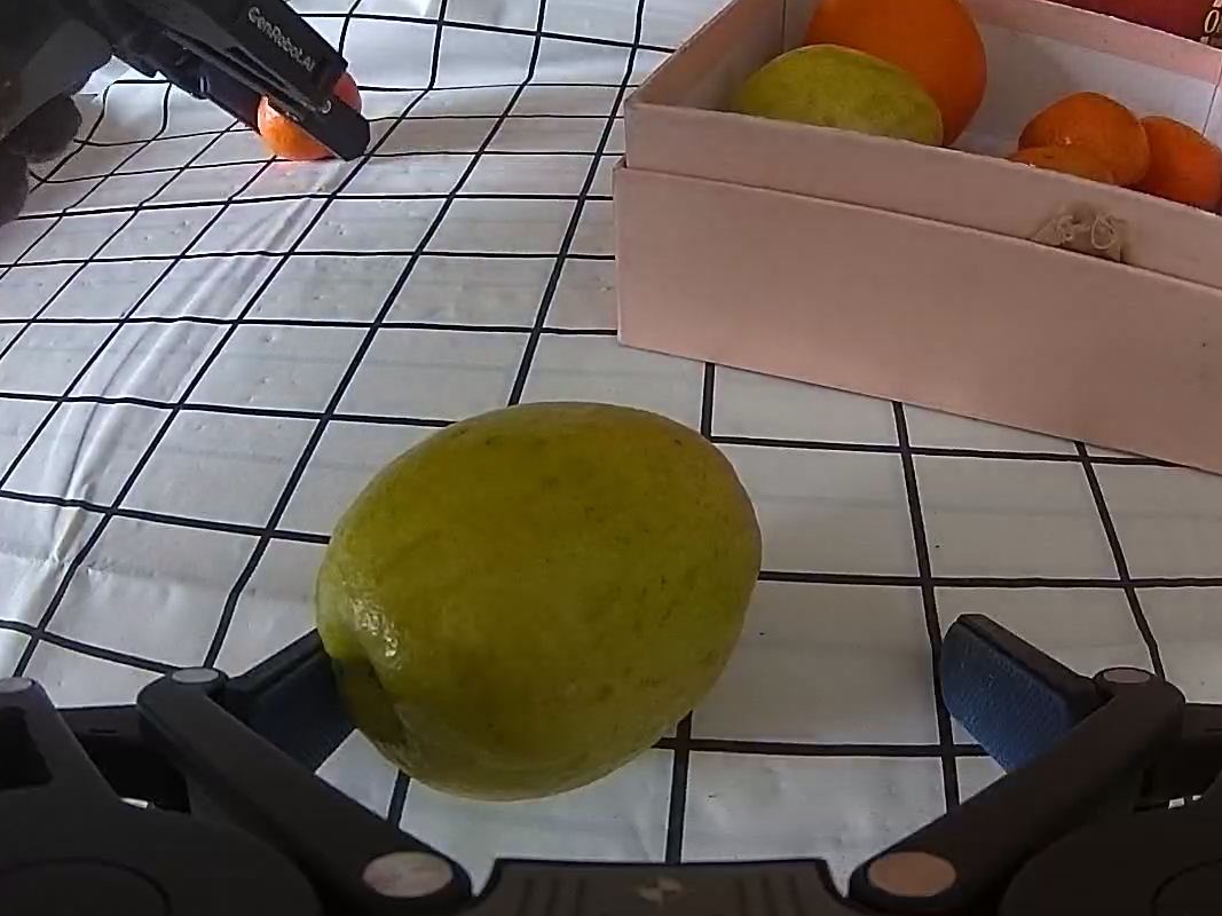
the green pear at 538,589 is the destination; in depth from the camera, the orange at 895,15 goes closer
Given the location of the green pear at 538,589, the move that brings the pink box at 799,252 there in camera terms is 4.6cm left, 5.8cm down and 8.9cm back.
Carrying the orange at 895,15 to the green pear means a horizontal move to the left in the frame.
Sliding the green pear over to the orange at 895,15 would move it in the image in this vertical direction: up.
